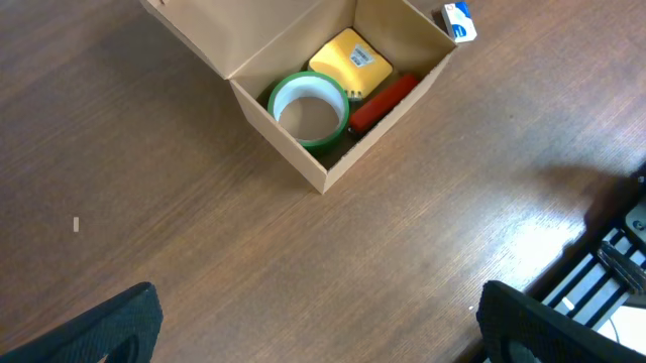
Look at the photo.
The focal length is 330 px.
| tool-frame up/down offset to the green tape roll | 0.2 inches up |
| planar TCP move to the box @ (256, 38) | 2.6 inches to the left / 2.3 inches up |
| forward gap from the fingertips along the tool axis to the yellow block | 14.2 inches |
